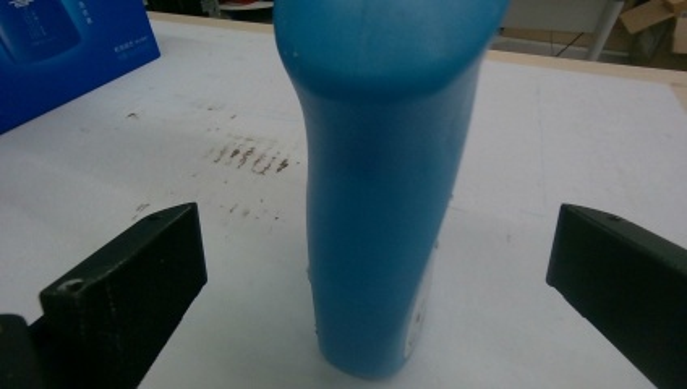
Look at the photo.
> Measure point (653,86) to the bottle near (381,201), straight line.
Options: 42.5 cm | 22.2 cm | 11.6 cm
42.5 cm
> Would you say point (358,355) sits under 7 cm away from the camera?
Options: No | Yes
No
> Tell me the distance from the viewpoint to the bottle near (381,201).
Options: 4.5 cm | 8.9 cm
8.9 cm
> How far from point (637,268) is point (472,242)?
Options: 14.9 cm | 7.7 cm
14.9 cm
> Point (216,350) and point (472,242): which is further from the camera?
Options: point (216,350) | point (472,242)
point (472,242)
